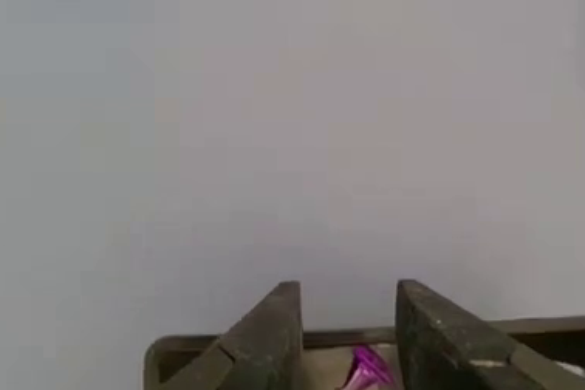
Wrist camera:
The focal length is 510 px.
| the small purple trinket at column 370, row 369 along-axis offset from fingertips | 3 in |
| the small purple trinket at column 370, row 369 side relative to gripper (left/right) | right |
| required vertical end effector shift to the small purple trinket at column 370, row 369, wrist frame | 3 in down |
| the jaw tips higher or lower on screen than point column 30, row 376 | higher |
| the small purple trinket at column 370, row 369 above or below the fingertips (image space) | below |
